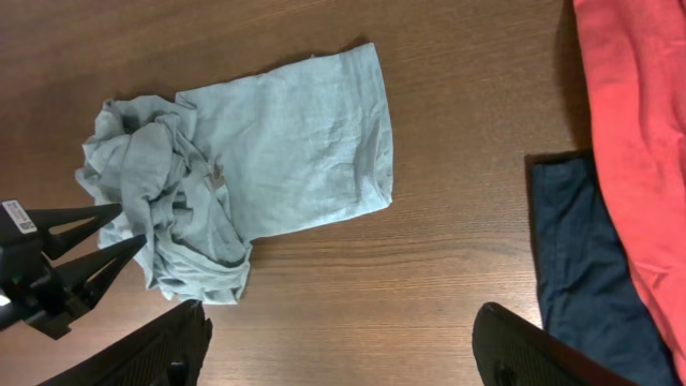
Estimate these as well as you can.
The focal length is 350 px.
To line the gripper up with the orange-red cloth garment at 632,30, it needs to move nine inches right.
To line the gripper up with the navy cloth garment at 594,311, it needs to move nine inches right.
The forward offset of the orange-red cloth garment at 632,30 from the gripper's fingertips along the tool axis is eight inches.
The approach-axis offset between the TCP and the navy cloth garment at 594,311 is seven inches.
